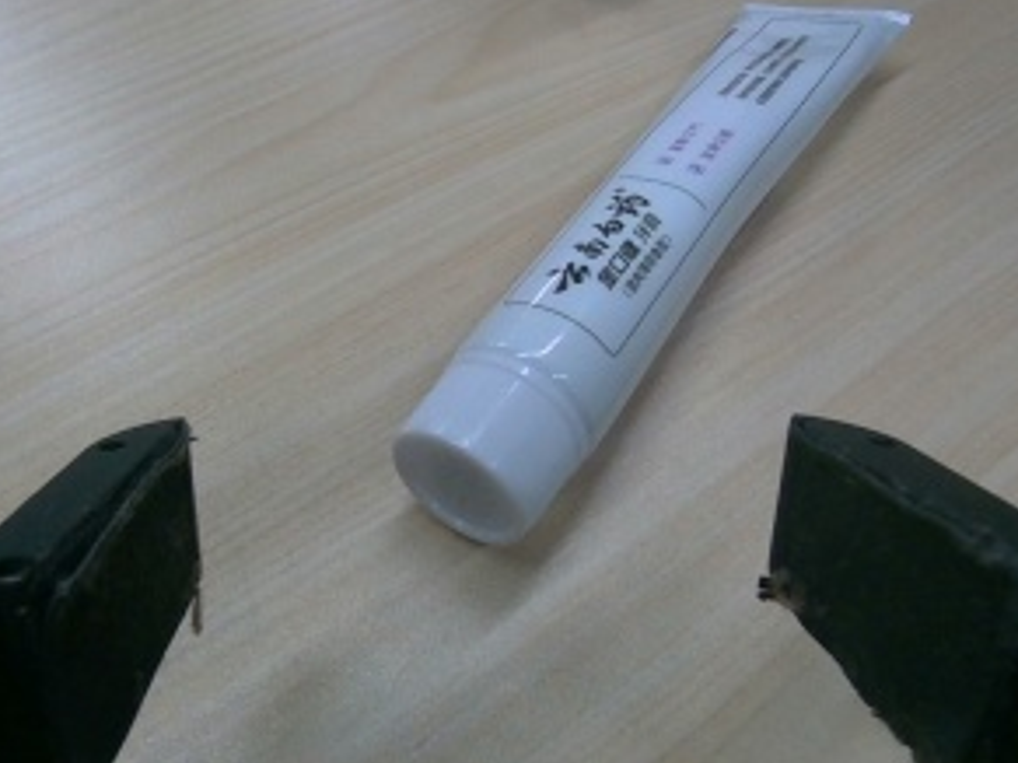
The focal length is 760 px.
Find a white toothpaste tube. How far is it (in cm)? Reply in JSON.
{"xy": [505, 428], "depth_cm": 12.0}
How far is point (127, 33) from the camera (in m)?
0.243
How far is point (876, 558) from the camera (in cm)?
7.3
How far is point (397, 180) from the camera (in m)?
0.197
